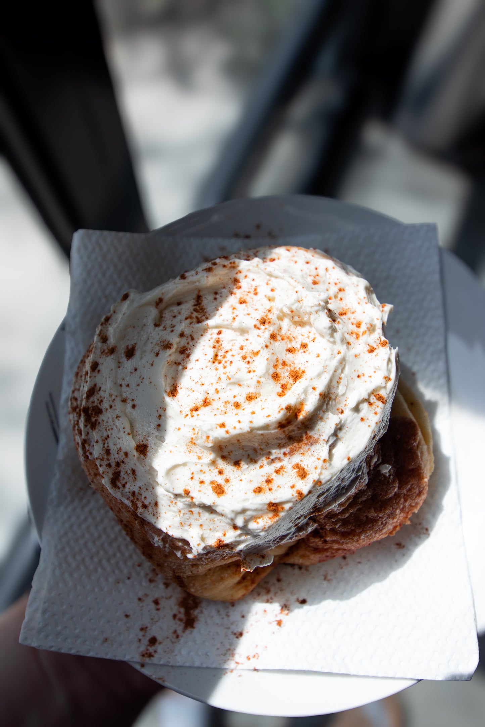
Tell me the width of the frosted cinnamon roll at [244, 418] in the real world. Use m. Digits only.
0.110
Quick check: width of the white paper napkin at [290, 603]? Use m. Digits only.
0.157
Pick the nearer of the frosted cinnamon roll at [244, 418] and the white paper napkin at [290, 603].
frosted cinnamon roll
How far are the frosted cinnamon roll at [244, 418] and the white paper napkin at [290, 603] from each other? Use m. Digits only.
0.084
